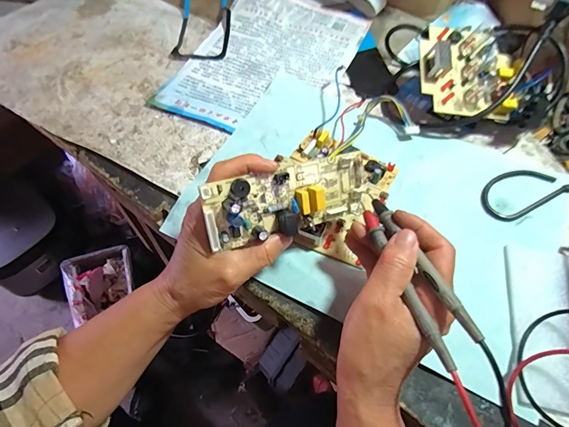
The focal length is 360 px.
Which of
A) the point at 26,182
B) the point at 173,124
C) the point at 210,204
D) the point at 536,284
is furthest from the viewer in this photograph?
the point at 26,182

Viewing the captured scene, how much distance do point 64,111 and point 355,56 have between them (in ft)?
1.285

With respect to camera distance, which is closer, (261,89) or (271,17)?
(261,89)

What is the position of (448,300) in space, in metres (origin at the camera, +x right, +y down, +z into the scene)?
(0.103, 0.055, 0.224)

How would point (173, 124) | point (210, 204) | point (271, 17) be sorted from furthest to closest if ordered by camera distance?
point (271, 17), point (173, 124), point (210, 204)

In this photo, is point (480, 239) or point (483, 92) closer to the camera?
point (480, 239)

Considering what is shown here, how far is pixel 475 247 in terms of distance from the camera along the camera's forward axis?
337 millimetres

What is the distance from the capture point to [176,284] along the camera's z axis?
285 mm

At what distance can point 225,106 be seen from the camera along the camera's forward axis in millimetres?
450

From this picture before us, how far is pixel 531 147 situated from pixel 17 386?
0.543m

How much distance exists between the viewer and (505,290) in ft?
1.025

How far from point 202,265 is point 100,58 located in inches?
15.98

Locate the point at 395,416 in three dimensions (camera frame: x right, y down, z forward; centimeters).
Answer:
(7.4, 13.6, 23.8)

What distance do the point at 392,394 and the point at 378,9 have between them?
1.700 ft

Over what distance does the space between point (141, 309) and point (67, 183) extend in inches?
42.28

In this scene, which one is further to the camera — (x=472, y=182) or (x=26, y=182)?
(x=26, y=182)

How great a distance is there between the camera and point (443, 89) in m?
0.394

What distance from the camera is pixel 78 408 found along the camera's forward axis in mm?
283

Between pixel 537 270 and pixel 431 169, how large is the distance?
13.9cm

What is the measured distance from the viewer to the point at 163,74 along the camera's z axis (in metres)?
0.494

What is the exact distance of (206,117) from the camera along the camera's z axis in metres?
0.438

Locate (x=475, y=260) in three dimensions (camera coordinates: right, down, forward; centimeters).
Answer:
(17.7, 4.4, 33.0)

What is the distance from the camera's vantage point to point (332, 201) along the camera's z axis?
30.9 cm
